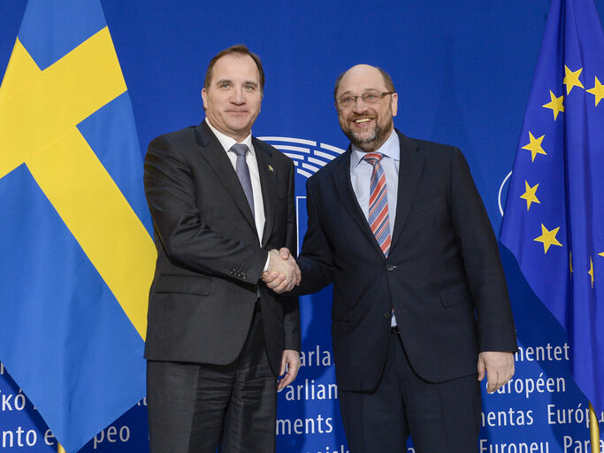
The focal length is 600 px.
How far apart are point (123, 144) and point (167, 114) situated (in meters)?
0.72

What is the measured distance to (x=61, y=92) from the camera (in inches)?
95.6

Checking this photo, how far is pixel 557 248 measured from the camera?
280cm

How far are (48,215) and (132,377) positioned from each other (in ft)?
2.40

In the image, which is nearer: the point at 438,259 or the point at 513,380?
the point at 438,259

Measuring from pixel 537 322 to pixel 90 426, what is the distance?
7.81 feet

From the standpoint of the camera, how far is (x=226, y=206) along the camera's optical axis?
208cm

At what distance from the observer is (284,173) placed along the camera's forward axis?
7.66 feet

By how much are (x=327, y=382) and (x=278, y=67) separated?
68.0 inches

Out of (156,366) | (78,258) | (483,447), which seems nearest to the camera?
(156,366)

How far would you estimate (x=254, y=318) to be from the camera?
2.10 metres

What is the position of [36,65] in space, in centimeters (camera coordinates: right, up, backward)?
(-107, 65, -243)

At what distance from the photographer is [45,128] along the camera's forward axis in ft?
7.86

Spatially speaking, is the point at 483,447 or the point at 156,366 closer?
the point at 156,366

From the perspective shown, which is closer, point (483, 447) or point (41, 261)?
point (41, 261)

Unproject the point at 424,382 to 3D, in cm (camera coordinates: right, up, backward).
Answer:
(42, -54, -209)

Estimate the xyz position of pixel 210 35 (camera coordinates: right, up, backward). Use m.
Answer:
(-0.50, 1.03, -3.26)

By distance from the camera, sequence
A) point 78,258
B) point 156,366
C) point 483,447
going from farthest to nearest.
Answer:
point 483,447 → point 78,258 → point 156,366

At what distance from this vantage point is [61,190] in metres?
2.39

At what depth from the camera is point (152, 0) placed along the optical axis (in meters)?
3.21

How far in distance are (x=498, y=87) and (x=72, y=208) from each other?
242cm

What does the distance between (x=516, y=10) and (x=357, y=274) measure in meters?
2.20

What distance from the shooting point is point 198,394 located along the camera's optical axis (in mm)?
1992
